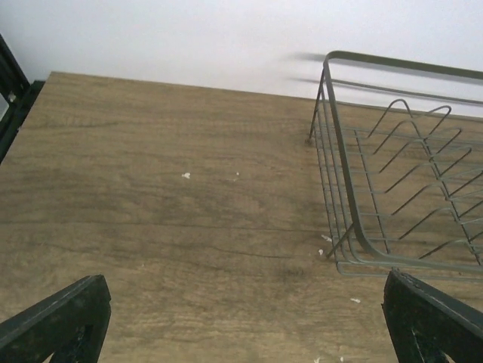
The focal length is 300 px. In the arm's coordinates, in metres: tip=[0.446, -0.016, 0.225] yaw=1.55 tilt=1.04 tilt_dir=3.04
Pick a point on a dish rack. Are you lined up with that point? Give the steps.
Dish rack: at (401, 169)
Spot straight below the gripper: (213, 351)
Error right in the image ≈ 0.252 m
Error up in the image ≈ 0.225 m
Image right, in the arm's axes = (cos(yaw), sin(yaw)) = (cos(1.55), sin(1.55)) = (0.021, 1.000)
Image up, in the arm's axes = (-sin(yaw), cos(yaw)) = (-1.000, 0.021)
Move = error right × image right + error up × image up = 0.252 × (0.021, 1.000) + 0.225 × (-1.000, 0.021) = (-0.220, 0.257) m
Goal = tip + move = (0.446, -0.016) + (-0.220, 0.257) = (0.226, 0.241) m
Distance to move = √((-0.220)² + 0.257²) = 0.338 m
Lined up (within 0.02 m)? 0.338 ≥ 0.02, so no
